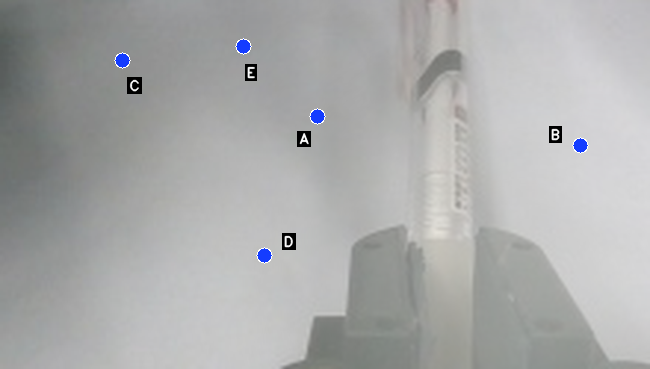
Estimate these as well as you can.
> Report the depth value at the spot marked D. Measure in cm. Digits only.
14.5
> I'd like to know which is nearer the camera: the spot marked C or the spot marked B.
spot marked B
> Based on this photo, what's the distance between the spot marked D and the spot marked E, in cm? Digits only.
6.3
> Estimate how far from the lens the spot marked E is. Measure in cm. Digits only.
17.8
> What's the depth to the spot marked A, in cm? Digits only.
16.4
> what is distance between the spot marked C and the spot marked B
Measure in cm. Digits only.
12.1
